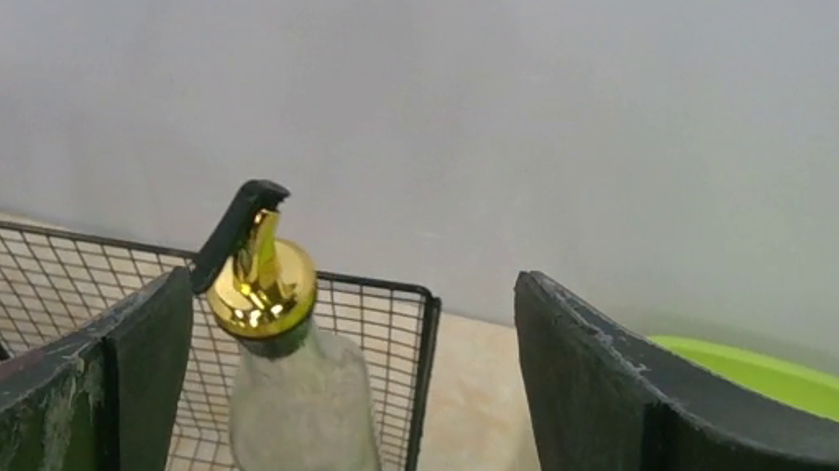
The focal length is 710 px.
Input: With 12 o'clock as straight ahead, which is closer to the direction of the lime-green tray @ <813, 391> for a viewer at the camera looking where it looks: 3 o'clock or 9 o'clock?
Output: 3 o'clock
Input: To find the lime-green tray @ <813, 391> in a copy of this photo flipped top-to-bottom, should you look on the right or left?
Output: Right
